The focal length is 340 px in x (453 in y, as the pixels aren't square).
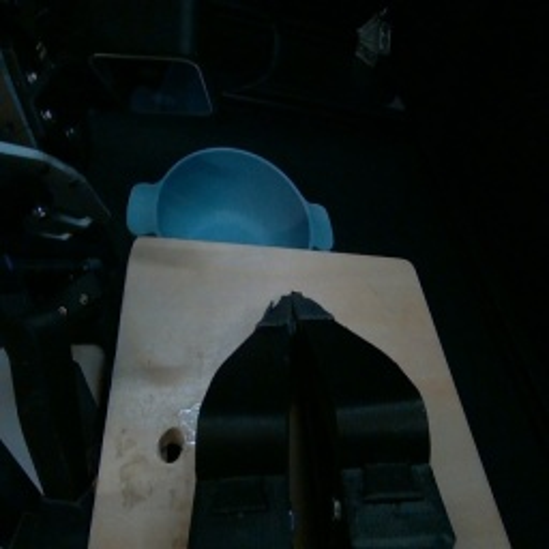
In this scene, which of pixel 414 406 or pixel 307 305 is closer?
pixel 414 406

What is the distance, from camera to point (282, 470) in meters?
0.072

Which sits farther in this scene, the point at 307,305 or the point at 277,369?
the point at 307,305

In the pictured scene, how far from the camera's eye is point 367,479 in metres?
0.071

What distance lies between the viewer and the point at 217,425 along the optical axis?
0.237ft

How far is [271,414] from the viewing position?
0.074 m

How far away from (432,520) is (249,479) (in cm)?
3.7

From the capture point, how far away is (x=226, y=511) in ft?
0.223

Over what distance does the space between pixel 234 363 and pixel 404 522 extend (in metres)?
0.048

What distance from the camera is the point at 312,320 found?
0.114 m

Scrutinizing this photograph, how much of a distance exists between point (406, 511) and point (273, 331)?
0.176ft

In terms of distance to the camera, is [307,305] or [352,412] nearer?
[352,412]

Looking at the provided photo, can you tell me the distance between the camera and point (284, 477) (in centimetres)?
7.2

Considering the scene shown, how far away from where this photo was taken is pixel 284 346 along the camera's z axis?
10.0cm

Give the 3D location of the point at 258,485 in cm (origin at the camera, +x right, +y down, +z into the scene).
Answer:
(-0.3, 3.4, 7.1)

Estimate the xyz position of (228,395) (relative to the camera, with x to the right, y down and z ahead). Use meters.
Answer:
(-0.010, 0.021, 0.079)

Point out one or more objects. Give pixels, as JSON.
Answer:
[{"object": "wooden box", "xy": [204, 346]}]
